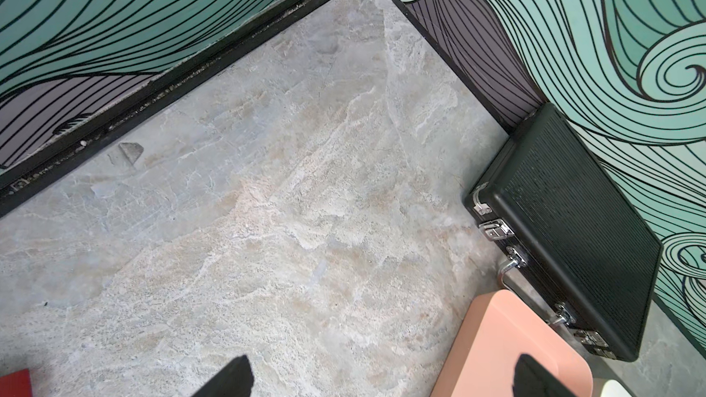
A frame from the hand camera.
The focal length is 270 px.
**lateral delta fingertips to the black case at (545,203)
(Unit: m)**
right 0.215 m

**if the hand moves 0.12 m straight ahead, does it still fall short of the black case at (545,203)
(Y/N)**
Y

